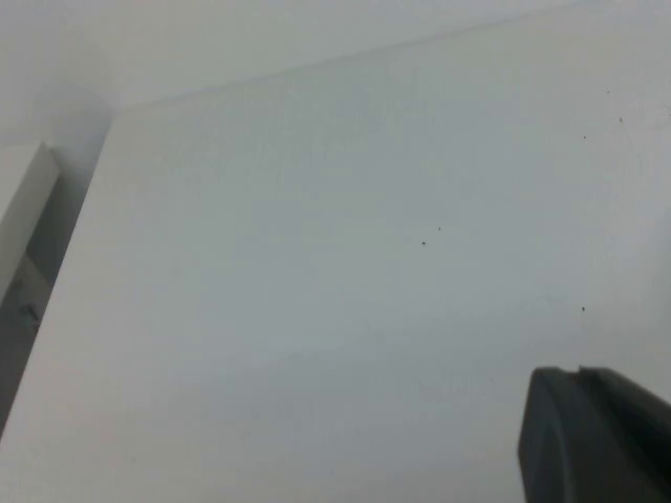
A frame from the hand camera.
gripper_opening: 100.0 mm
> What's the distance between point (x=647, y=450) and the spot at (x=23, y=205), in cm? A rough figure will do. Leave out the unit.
54
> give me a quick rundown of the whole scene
Mostly a plain, pale white surface with a few tiny dark specks on it. A dark rounded shape, likely part of the gripper, pokes in at the bottom right, and there's a pale edge with a darker gap along the left side.
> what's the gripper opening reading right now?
The gripper opening reads 100.0 mm.
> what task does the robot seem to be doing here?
Can't tell, no clear task visible
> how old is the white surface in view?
Can't tell from a photo
